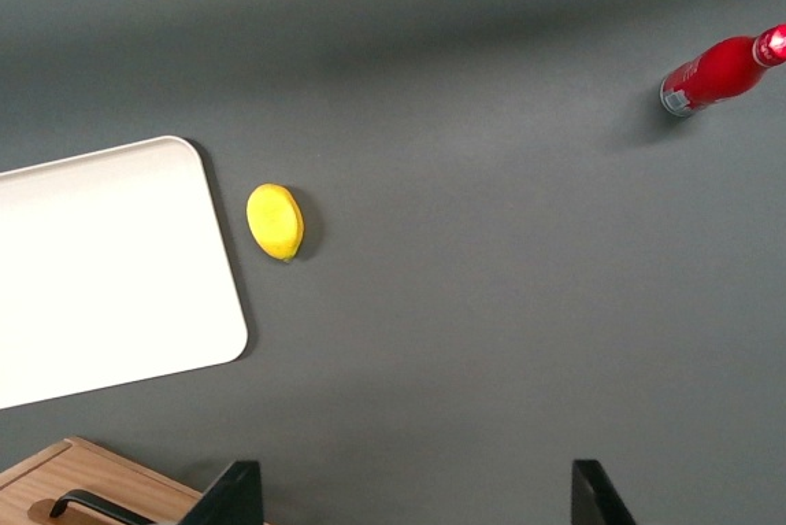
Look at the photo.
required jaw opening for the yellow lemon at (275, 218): 5 cm.
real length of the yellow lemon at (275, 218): 8 cm.
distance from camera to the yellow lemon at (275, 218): 57 cm.
